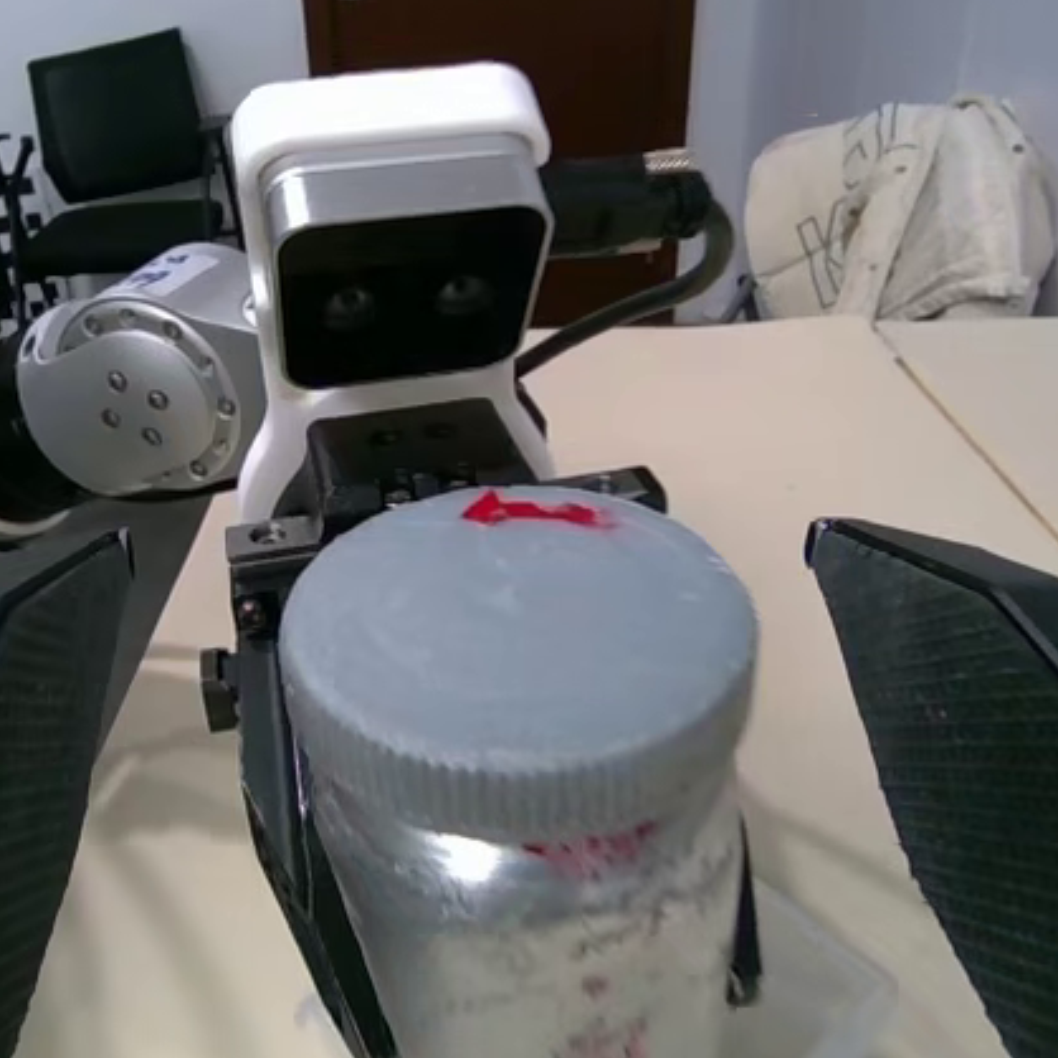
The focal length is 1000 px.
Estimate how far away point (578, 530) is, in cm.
11.2
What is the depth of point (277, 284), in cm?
15.0
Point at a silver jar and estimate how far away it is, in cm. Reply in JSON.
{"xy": [517, 664], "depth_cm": 9.4}
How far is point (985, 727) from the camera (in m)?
0.074
